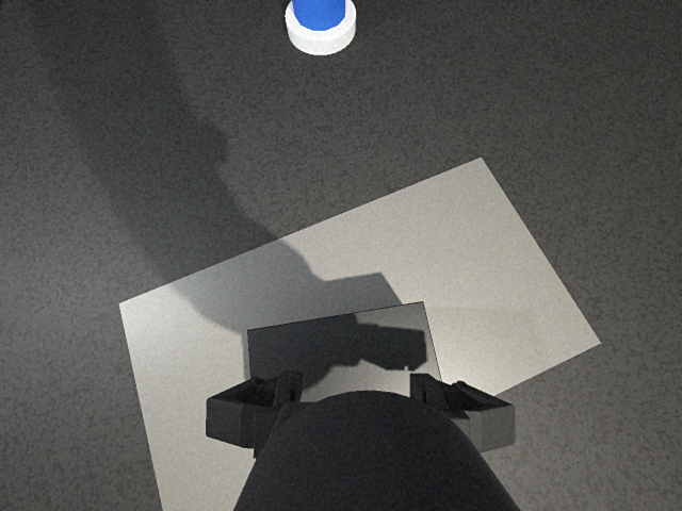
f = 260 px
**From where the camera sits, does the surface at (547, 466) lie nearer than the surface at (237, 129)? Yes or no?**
yes

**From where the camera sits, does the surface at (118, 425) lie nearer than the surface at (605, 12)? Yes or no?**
yes

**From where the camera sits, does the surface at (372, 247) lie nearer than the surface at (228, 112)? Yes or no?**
yes

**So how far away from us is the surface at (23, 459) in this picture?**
Its depth is about 23.3 centimeters.

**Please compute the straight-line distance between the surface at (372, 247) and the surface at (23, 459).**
Roughly 36.9 centimeters in a straight line.

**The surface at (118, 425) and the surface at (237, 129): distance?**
They're about 32.4 centimeters apart.

